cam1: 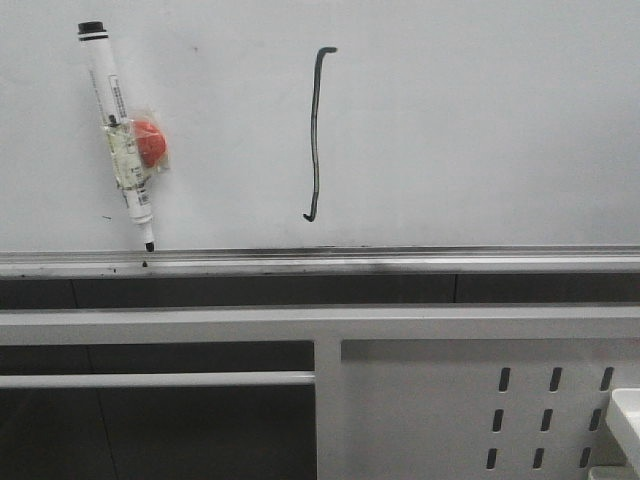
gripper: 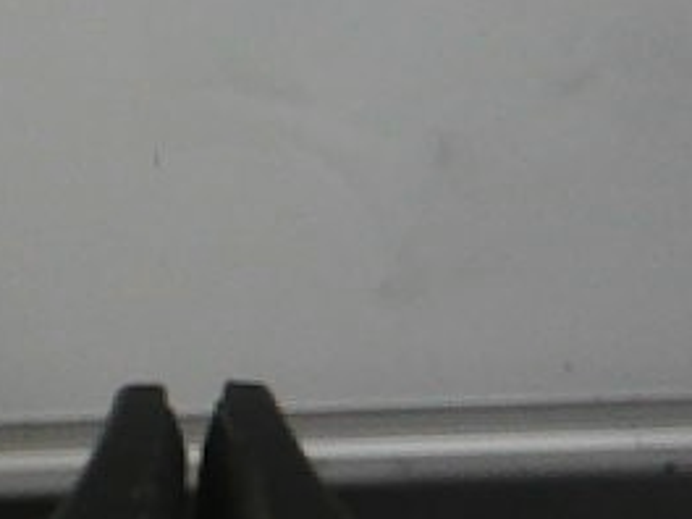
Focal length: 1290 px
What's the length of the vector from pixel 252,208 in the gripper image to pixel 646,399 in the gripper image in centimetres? 8.8 centimetres
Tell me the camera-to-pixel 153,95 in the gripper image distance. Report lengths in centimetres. 22.6 centimetres
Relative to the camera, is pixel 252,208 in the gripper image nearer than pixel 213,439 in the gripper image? nope
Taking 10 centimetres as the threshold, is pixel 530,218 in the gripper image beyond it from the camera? yep
